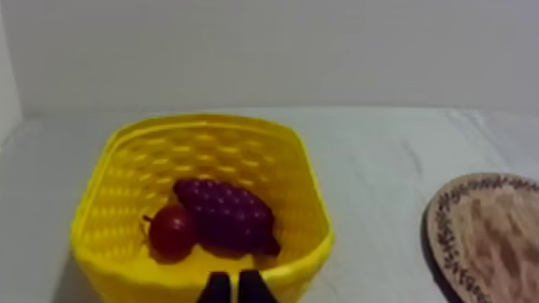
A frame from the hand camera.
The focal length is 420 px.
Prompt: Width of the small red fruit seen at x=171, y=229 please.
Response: 4.5 cm

